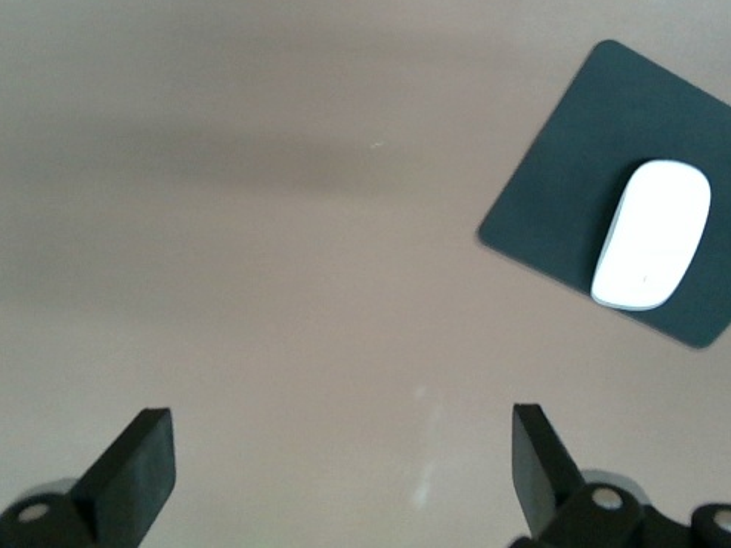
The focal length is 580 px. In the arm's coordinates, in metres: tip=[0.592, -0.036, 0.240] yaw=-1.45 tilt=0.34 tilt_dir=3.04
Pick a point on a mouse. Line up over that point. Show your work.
Mouse: pixel (659, 222)
Going straight down, the gripper lands at: (393, 141)
Error right in the image ≈ 0.177 m
Error up in the image ≈ -0.048 m
Image right, in the arm's axes = (cos(yaw), sin(yaw)) = (cos(-1.45), sin(-1.45)) = (0.121, -0.993)
Image up, in the arm's axes = (-sin(yaw), cos(yaw)) = (0.993, 0.121)
Move = error right · image right + error up · image up = 0.177 · (0.121, -0.993) + (-0.048) · (0.993, 0.121) = (-0.026, -0.182) m
New position = tip + move = (0.592, -0.036) + (-0.026, -0.182) = (0.566, -0.218) m
Distance to move = √((-0.026)² + (-0.182)²) = 0.184 m
Lined up already (within 0.02 m)? 0.184 ≥ 0.02, so no
